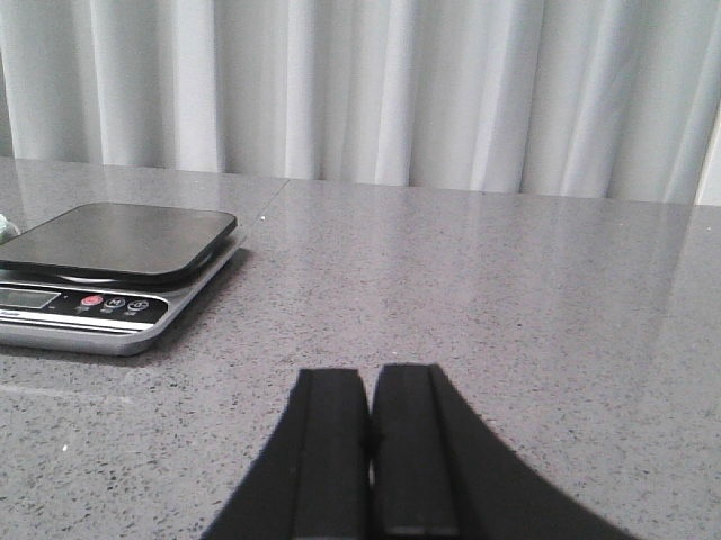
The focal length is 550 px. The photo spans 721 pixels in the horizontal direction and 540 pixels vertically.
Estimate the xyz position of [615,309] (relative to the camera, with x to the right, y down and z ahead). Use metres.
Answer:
(0.198, 0.041, 0.428)

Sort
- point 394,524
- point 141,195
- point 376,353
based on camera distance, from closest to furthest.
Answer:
point 394,524
point 376,353
point 141,195

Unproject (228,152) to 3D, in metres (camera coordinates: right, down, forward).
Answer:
(-0.185, -0.151, 0.799)

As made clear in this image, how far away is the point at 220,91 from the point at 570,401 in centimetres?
62.3

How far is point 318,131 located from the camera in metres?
0.778

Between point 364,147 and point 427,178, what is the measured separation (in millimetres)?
100

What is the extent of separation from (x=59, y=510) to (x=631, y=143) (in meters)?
0.780

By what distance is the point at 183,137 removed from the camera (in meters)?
0.793

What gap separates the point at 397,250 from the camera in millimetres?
529

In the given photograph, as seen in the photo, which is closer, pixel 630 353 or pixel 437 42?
pixel 630 353

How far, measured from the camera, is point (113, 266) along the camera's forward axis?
0.360m

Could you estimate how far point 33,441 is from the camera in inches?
10.04

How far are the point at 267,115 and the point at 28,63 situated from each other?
32.8 cm

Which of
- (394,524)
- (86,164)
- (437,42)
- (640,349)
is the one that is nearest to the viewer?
(394,524)

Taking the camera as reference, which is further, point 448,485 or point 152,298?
point 152,298

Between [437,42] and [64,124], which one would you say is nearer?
[437,42]

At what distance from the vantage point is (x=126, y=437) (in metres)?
0.262

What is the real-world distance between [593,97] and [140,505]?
717mm

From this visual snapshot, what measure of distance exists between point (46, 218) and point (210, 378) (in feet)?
1.161

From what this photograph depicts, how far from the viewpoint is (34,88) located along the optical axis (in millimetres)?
776

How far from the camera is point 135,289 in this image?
359 mm

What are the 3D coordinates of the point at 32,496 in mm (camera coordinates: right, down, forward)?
(-131, 97, 225)

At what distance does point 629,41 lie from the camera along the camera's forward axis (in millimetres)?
712
